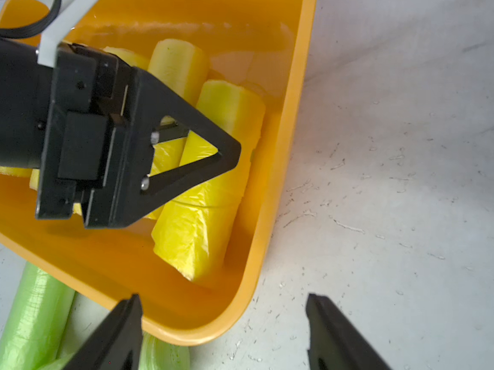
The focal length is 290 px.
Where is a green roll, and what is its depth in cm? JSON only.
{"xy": [38, 316], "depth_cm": 25.8}
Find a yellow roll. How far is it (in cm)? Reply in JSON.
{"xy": [192, 228], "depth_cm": 19.7}
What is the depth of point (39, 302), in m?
0.259
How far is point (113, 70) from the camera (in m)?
0.136
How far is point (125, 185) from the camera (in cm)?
13.8
